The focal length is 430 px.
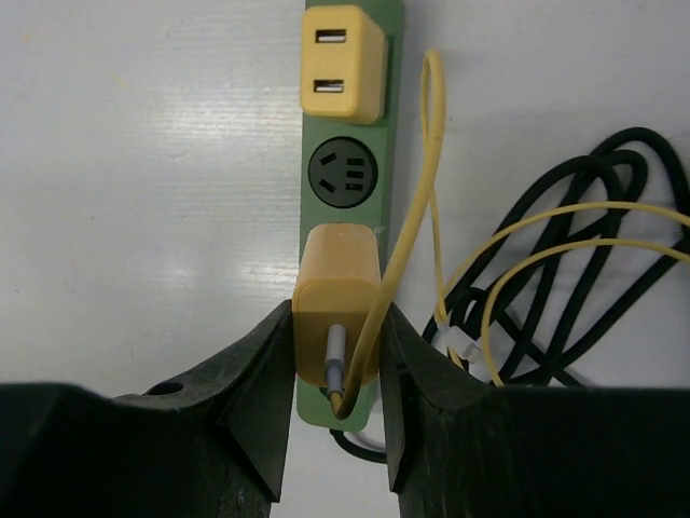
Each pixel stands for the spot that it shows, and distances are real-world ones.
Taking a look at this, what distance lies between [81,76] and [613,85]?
0.311 meters

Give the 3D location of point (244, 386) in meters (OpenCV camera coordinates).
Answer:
(-0.020, 0.024, 0.077)

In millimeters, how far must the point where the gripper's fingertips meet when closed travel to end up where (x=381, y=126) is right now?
103

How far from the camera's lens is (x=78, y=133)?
0.916 ft

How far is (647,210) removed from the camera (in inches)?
8.32

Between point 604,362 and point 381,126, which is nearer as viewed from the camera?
point 381,126

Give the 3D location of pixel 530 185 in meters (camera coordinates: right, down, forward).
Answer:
(0.096, -0.039, 0.228)

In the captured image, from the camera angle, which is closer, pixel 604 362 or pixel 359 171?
pixel 359 171

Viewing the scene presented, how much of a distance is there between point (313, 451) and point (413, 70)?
204 mm

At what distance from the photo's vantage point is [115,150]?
0.907 feet

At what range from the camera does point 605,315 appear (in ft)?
0.730

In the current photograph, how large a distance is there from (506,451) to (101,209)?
32.2 cm

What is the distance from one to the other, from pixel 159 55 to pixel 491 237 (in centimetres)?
22.2

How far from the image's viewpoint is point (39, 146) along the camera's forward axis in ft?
0.945

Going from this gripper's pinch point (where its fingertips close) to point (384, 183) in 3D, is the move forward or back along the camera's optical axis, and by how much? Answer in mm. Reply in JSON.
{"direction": "forward", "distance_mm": 70}

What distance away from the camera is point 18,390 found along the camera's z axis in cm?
3.5

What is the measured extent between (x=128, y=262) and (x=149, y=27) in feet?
0.502

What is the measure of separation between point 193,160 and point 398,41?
0.474ft

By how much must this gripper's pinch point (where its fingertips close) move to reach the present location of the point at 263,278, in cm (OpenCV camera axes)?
(-5.4, -0.4, 12.8)

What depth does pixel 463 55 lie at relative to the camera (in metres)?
0.219

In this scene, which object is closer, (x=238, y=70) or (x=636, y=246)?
(x=636, y=246)

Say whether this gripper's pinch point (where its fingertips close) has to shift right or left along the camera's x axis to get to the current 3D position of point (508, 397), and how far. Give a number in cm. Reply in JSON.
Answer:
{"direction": "right", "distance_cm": 1.8}

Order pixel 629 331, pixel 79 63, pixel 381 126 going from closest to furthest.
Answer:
pixel 381 126, pixel 629 331, pixel 79 63

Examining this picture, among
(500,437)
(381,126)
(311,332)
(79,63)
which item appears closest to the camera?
(500,437)

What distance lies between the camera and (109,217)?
29.1 cm

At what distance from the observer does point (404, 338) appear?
0.353 ft

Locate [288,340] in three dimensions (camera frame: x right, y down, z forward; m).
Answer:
(-0.017, 0.022, 0.113)
